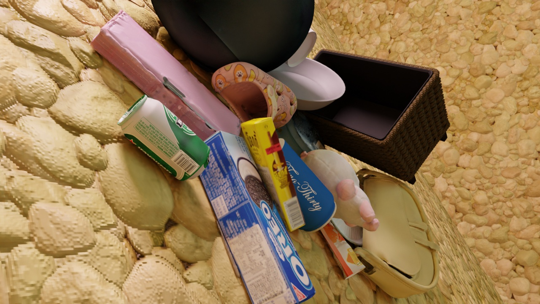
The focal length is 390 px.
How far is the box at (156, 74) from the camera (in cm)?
53.4
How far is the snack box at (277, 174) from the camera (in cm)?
51.2
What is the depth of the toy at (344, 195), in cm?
67.8
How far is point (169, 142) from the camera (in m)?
0.406
